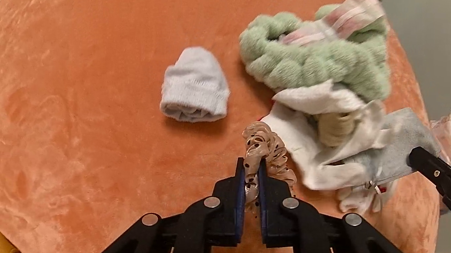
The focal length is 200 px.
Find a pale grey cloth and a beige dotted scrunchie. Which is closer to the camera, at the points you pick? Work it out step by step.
Pale grey cloth: at (195, 90), depth ≈ 15.8 cm
Beige dotted scrunchie: at (262, 142), depth ≈ 12.6 cm
Depths: 12.6 < 15.8
Closer to the camera: beige dotted scrunchie
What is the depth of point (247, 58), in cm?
20.3
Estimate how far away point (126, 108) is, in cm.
17.3
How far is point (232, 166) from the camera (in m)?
0.17
